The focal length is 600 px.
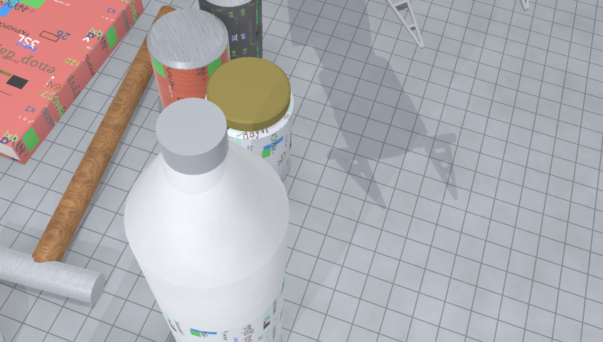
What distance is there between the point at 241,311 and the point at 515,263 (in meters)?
0.325

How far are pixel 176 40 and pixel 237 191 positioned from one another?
0.993 ft

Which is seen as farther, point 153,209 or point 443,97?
point 443,97

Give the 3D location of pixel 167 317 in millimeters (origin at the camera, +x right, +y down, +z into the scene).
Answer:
(-86, 93, 386)

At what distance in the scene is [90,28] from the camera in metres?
0.653

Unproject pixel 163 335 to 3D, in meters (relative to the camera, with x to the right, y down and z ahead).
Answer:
(-0.119, 0.141, 0.521)

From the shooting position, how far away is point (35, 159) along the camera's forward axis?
1.978 feet

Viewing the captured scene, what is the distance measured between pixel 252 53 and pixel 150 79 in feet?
0.377

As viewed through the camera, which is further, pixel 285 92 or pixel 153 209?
pixel 285 92

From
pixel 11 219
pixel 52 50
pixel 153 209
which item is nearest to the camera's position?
pixel 153 209

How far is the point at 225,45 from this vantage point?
55.1 centimetres

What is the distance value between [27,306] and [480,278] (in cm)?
40.7

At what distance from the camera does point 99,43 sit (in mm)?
647

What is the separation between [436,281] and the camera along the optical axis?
557 mm

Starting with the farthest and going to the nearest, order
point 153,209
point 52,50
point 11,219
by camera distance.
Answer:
point 52,50
point 11,219
point 153,209

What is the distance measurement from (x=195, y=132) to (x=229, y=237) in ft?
0.197

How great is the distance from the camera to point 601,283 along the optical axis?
563mm

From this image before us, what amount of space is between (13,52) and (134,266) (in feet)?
0.884

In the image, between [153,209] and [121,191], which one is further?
[121,191]

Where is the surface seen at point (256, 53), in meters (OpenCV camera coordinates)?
(-0.048, -0.124, 0.638)

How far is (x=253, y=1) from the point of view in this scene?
1.881 feet

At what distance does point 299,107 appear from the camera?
651mm

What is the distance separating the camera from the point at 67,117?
24.82 inches
